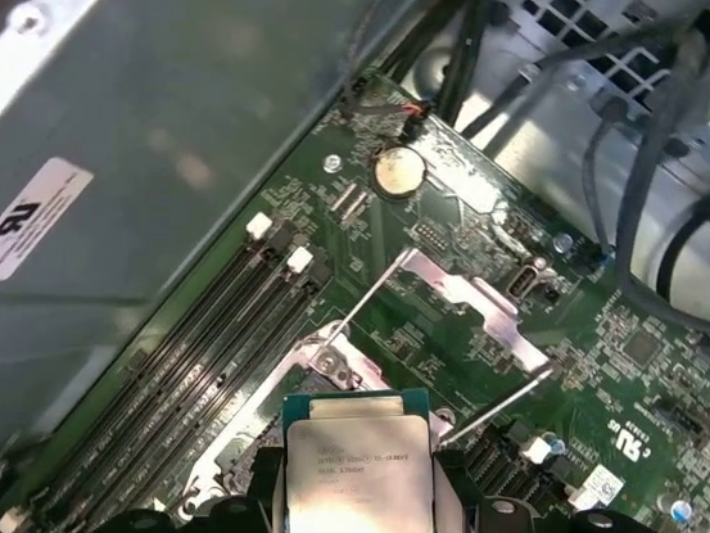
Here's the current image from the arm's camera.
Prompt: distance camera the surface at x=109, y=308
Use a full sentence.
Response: Along the camera's viewing axis, the surface at x=109, y=308 is 16.9 cm out.

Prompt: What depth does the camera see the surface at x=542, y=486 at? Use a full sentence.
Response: Seen from the camera, the surface at x=542, y=486 lies at a depth of 20.0 cm.

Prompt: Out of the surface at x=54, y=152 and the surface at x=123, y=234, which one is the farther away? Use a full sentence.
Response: Seen from the camera, of the surface at x=54, y=152 and the surface at x=123, y=234 the further one is the surface at x=123, y=234.

